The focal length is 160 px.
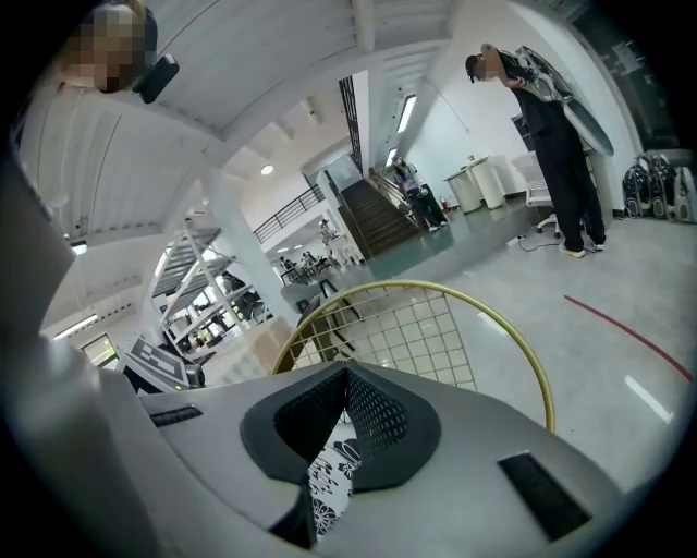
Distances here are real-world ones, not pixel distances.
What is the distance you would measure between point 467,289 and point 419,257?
0.660m

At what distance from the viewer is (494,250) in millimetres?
1431

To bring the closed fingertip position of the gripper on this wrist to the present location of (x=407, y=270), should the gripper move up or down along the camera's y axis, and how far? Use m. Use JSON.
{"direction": "up", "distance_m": 0.136}

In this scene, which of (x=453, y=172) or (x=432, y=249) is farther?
(x=453, y=172)

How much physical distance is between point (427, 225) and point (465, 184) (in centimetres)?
102.1

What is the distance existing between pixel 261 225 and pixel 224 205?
5.885 metres

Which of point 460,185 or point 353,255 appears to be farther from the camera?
point 353,255

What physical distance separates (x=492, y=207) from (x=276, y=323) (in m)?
3.025

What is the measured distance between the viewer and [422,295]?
1.583 metres

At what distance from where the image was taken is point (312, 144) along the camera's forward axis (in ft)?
18.597

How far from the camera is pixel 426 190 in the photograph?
2.545m

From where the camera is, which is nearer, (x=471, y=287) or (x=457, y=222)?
(x=471, y=287)

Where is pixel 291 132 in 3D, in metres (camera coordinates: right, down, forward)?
(-2.282, -5.878, 5.112)

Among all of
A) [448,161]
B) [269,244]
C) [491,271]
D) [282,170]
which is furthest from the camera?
[269,244]

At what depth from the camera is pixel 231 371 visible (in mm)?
555

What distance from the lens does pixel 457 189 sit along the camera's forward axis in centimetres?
240.3

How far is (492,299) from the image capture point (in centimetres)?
96.8

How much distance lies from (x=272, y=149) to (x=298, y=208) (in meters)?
2.849

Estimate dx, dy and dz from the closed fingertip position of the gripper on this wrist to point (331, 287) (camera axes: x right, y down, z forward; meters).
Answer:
(-0.165, 0.033, 1.585)

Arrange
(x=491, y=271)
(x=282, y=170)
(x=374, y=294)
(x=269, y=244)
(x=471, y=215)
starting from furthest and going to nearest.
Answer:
(x=269, y=244)
(x=282, y=170)
(x=471, y=215)
(x=374, y=294)
(x=491, y=271)

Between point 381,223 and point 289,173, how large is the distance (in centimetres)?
508.1

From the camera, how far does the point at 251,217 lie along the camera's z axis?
261.75 inches

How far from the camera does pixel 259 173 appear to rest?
19.697ft

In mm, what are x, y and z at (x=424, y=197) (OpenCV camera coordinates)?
(1351, -1443, 2603)

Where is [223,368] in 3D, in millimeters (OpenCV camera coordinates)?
(-553, 401, 574)

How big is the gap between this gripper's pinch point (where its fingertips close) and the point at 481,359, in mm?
982

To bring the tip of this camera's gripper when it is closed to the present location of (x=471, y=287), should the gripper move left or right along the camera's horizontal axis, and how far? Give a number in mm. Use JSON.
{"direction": "right", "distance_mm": 1080}
